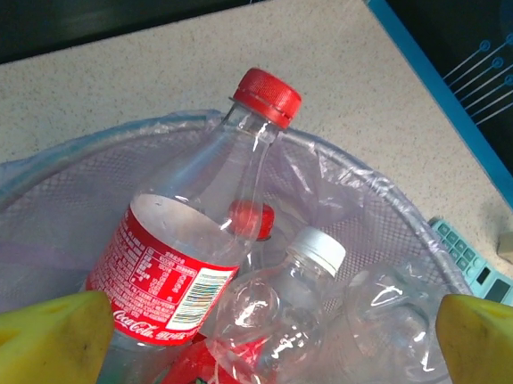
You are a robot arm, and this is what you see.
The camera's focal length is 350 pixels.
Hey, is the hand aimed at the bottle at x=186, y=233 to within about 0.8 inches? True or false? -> false
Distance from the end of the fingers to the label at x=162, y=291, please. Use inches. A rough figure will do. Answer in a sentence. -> The distance from the fingertips to the label at x=162, y=291 is 3 inches.
